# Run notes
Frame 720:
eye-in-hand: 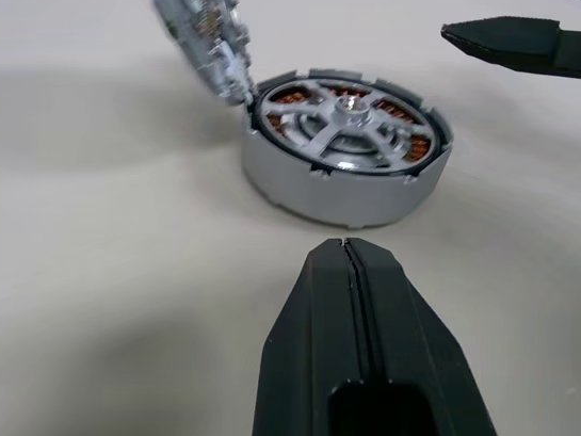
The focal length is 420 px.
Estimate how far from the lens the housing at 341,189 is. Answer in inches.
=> 6.5 inches.
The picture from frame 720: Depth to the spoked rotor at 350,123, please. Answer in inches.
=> 7.3 inches.
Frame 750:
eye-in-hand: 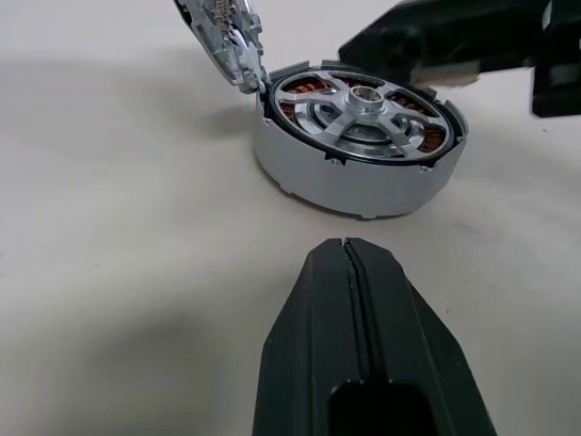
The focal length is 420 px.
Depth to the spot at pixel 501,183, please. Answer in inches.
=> 8.3 inches.
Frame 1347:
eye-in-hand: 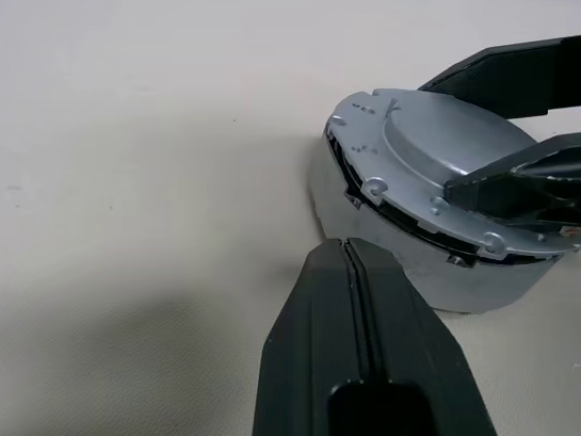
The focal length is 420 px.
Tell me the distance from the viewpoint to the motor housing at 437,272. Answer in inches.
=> 4.8 inches.
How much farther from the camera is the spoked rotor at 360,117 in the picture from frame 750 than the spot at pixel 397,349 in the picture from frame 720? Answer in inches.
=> 4.7 inches.
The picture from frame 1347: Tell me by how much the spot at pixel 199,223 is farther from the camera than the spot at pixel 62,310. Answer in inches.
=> 1.2 inches.
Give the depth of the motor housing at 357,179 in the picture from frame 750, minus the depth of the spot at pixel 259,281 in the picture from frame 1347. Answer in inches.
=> 1.2 inches.
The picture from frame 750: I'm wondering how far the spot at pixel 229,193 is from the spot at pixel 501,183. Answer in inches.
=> 5.5 inches.
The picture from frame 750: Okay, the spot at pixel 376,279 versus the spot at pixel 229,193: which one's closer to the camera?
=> The spot at pixel 376,279.
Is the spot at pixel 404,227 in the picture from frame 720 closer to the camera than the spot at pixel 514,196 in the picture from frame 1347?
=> No.
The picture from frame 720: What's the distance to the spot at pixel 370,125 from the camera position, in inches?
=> 7.4 inches.
